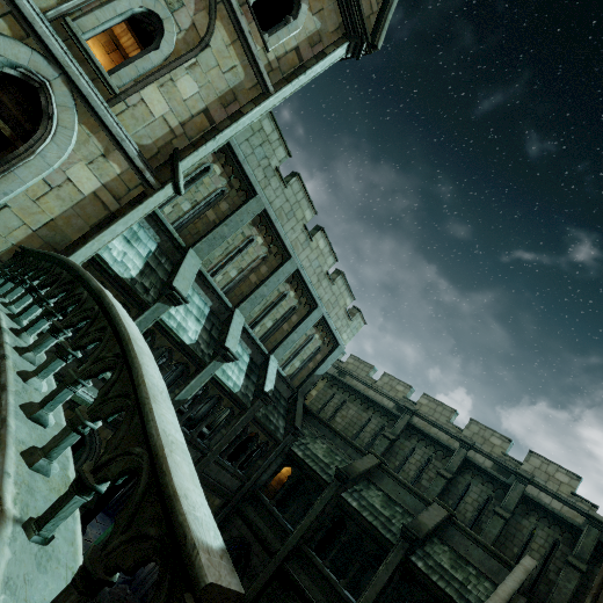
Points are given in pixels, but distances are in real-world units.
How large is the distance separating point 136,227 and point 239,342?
6.43 m

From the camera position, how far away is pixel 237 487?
1695 centimetres

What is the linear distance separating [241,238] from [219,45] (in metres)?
6.48

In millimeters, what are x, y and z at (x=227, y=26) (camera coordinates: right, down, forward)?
(-1916, -7215, 10031)

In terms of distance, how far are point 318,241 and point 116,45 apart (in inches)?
447

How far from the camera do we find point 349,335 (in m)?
20.8

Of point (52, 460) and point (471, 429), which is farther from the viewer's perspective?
point (471, 429)

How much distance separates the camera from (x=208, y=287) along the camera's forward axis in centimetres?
1454

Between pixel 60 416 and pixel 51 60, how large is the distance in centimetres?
766

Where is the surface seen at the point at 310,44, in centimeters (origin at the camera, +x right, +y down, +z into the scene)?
(29, -788, 1166)

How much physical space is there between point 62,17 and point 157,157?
307 centimetres

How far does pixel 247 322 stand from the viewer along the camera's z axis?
1630 centimetres

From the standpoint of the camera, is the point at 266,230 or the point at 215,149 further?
the point at 266,230

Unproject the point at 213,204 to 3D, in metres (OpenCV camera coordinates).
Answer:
(-3.18, -3.51, 13.78)

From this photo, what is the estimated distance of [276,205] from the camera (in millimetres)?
15276

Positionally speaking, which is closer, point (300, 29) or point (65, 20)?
point (65, 20)

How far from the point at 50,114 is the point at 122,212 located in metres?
2.34

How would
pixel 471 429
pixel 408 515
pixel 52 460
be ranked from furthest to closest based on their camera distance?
1. pixel 471 429
2. pixel 408 515
3. pixel 52 460

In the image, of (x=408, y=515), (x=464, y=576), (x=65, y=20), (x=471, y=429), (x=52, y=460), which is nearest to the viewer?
(x=52, y=460)

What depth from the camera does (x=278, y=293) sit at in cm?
1696

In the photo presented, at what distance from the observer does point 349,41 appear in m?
12.3

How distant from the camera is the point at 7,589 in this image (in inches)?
84.9

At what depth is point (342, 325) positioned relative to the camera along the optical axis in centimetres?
2015
